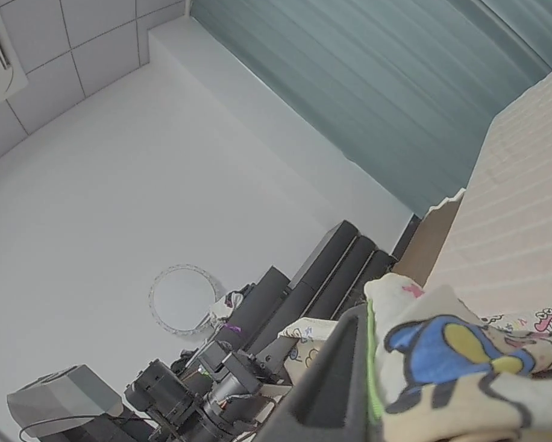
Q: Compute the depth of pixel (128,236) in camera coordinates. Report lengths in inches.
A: 95.5 in from the camera.
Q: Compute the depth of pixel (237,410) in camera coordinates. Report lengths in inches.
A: 13.1 in from the camera.
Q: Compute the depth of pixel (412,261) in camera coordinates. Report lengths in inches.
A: 86.4 in from the camera.
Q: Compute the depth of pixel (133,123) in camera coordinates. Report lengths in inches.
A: 105.1 in from the camera.
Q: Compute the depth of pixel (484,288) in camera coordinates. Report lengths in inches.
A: 23.7 in from the camera.
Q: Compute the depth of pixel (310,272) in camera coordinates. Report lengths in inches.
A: 88.7 in from the camera.
